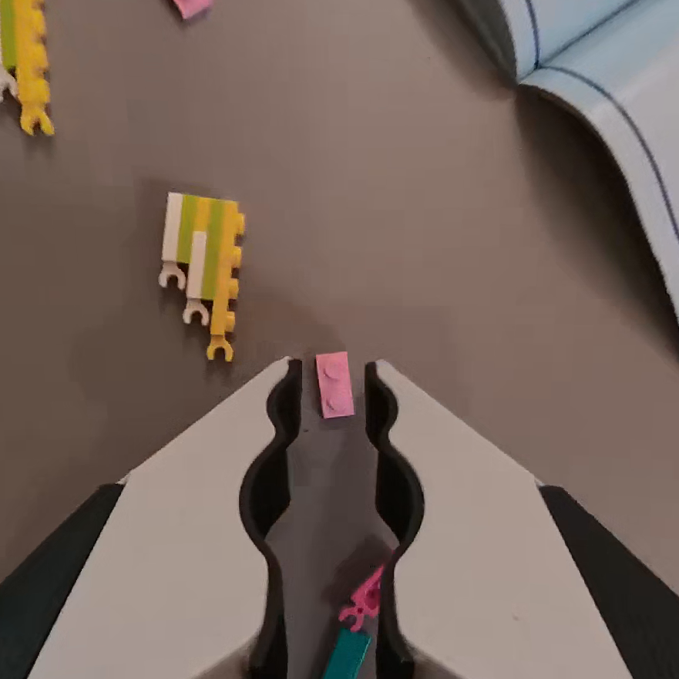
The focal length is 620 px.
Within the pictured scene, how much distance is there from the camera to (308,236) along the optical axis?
16.3 centimetres

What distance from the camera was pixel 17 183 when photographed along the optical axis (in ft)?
0.513

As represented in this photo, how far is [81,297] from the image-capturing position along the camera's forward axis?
0.155 meters

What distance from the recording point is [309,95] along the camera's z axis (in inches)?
6.60

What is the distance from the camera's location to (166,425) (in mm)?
153

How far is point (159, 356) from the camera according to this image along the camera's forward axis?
155 mm

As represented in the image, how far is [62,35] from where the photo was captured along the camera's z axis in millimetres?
162

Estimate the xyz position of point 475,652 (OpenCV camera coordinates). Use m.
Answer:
(0.015, 0.036, 0.066)

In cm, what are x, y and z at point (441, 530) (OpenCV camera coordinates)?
(1.4, 2.8, 8.5)

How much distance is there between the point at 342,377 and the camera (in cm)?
15.6

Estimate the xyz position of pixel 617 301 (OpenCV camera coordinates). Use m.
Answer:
(0.075, -0.009, 0.171)

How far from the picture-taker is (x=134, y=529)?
3.33 inches
